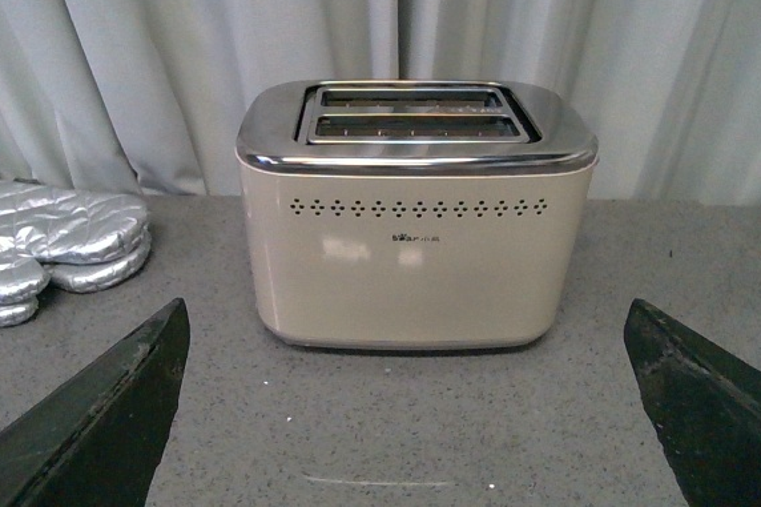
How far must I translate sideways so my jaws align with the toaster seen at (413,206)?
It's 1.2 inches right.

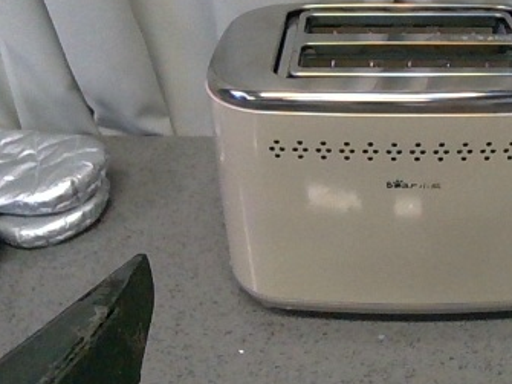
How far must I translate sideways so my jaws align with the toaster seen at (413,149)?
It's 1.3 inches right.

